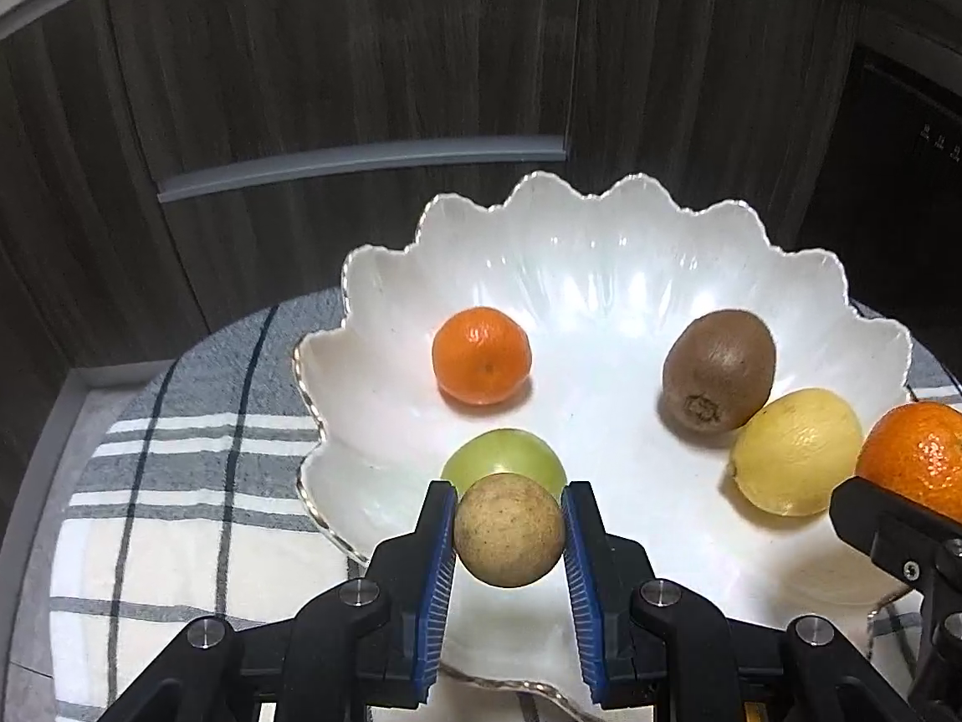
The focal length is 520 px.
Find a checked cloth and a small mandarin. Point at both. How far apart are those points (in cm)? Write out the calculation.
Checked cloth: pixel (180, 467), depth ≈ 22.5 cm
Small mandarin: pixel (481, 354), depth ≈ 22.5 cm
Gap in the image plane ≈ 16.9 cm
Depth gap = 22.5 - 22.5 = 0.0 cm
Distance = √(gap in the image plane² + depth gap²) = √(16.9² + 0.0²) = 16.9 cm
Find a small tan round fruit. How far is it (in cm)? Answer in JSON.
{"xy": [509, 529], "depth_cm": 9.9}
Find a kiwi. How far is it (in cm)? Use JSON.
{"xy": [718, 370], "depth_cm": 20.8}
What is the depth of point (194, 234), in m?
0.642
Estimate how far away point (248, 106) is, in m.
0.531
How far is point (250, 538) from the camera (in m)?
0.203
